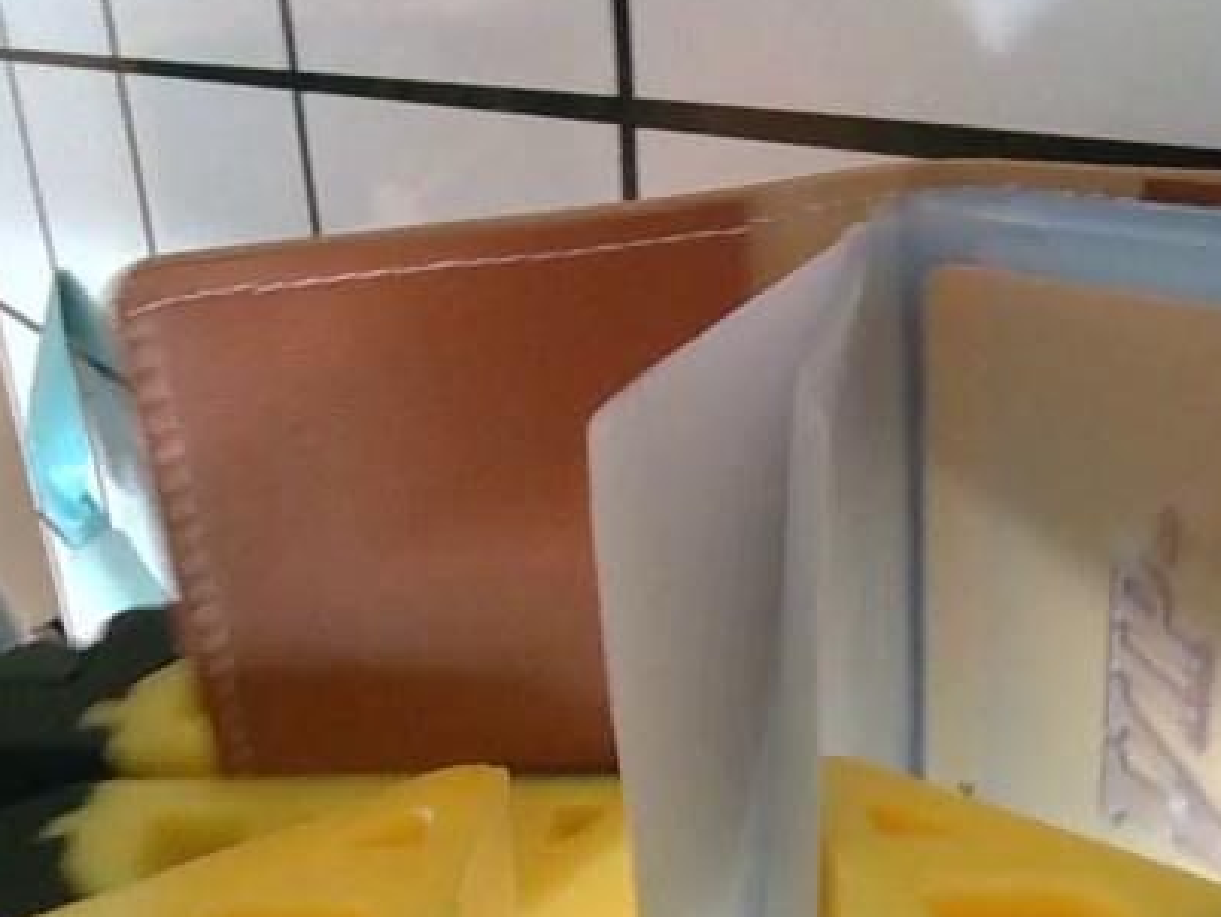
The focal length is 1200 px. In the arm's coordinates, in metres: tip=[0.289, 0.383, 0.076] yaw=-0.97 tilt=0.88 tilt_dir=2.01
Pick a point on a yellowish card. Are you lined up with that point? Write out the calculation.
Yellowish card: at (1170, 551)
Going straight down, the gripper lands at: (1049, 584)
Error right in the image: about 0.012 m
Error up in the image: about 0.009 m
Image right, in the arm's axes = (cos(yaw), sin(yaw)) = (cos(-0.97), sin(-0.97)) = (0.565, -0.825)
Image up, in the arm's axes = (-sin(yaw), cos(yaw)) = (0.825, 0.565)
Move = error right * image right + error up * image up = 0.012 * (0.565, -0.825) + 0.009 * (0.825, 0.565) = (0.014, -0.005) m
New position = tip + move = (0.289, 0.383) + (0.014, -0.005) = (0.303, 0.378) m
Distance to move = sqrt(0.014^2 + (-0.005)^2) = 0.015 m
Lined up (within 0.02 m)? 0.015 < 0.02, so yes
